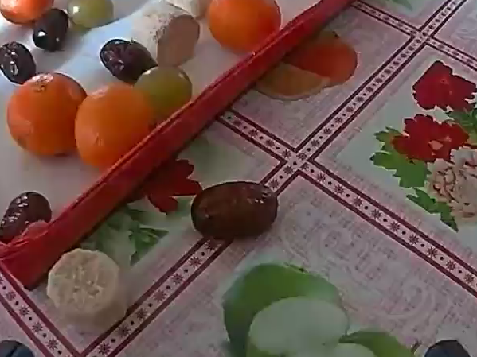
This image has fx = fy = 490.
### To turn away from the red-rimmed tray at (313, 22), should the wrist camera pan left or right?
Left

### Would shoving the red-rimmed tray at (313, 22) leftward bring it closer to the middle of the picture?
Yes

